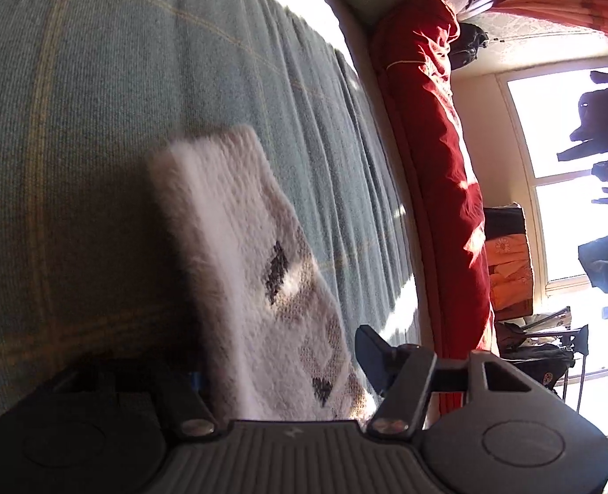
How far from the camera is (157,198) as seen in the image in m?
0.121

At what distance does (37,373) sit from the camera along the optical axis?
6.8 centimetres

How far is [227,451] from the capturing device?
5.1 cm

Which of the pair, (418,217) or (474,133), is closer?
(418,217)

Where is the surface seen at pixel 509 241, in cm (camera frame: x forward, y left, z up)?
(147.3, -107.0, 3.5)

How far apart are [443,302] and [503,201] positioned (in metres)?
1.749

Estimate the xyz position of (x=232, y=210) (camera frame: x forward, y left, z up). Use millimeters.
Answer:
(148, 33, 17)

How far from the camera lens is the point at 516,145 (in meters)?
1.846

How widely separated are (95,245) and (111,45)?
8.9 cm

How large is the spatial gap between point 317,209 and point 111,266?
0.177 meters

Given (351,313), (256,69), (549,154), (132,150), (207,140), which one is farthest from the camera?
(549,154)

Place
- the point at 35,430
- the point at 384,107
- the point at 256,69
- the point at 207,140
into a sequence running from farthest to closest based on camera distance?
the point at 384,107 → the point at 256,69 → the point at 207,140 → the point at 35,430

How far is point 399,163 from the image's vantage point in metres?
0.600

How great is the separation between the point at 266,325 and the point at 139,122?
112 millimetres

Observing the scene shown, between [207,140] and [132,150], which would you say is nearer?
[132,150]

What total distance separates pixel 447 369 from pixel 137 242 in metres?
0.114

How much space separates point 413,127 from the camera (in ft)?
2.016

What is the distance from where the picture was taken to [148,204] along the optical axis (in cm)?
11.8

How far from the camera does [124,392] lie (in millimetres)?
69

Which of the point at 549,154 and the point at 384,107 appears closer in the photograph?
the point at 384,107

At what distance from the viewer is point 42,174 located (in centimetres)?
7.9

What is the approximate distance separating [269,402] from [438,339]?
22.42 inches

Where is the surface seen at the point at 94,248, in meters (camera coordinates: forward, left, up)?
(0.094, 0.070, 0.000)
